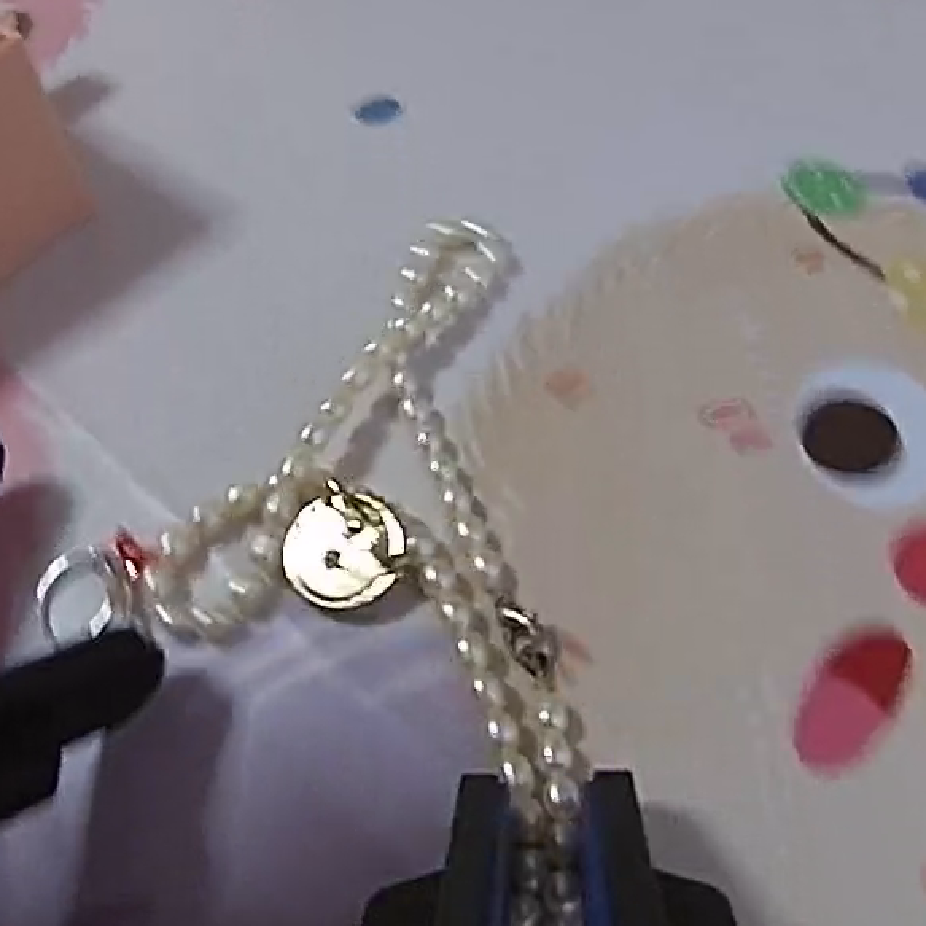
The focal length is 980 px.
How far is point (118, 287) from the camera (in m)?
0.18
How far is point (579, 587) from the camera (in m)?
0.15
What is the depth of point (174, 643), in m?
0.14
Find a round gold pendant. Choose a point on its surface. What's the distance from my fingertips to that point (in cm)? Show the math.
Where the fingertips would meet: at (550, 817), depth ≈ 12.9 cm
Round gold pendant: at (347, 540), depth ≈ 15.1 cm
Ahead = object depth - fingertip depth = 15.1 - 12.9 = 2.2 cm
Right of the fingertips ≈ -3.2 cm
Down from the fingertips ≈ -3.8 cm
Total distance = √(ahead² + right² + down²) = √(2.2² + (-3.2)² + (-3.8)²) = 5.4 cm
